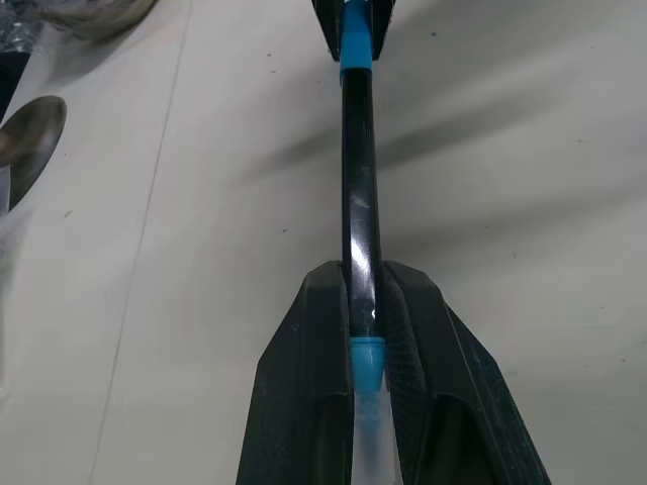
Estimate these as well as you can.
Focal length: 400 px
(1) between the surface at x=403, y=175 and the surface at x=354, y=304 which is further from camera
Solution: The surface at x=403, y=175.
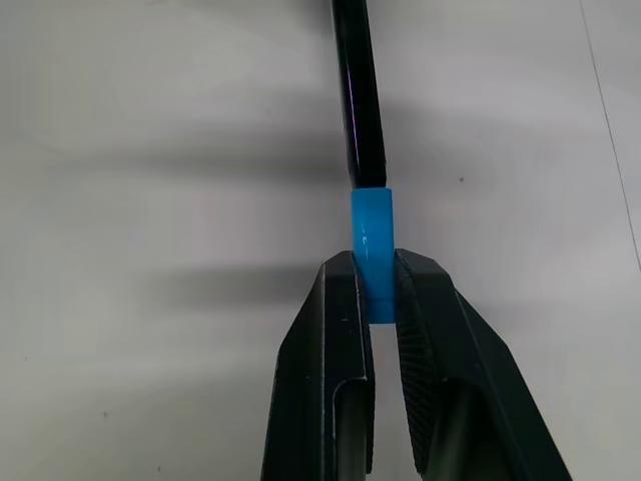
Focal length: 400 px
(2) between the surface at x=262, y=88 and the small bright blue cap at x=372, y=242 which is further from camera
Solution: The surface at x=262, y=88.
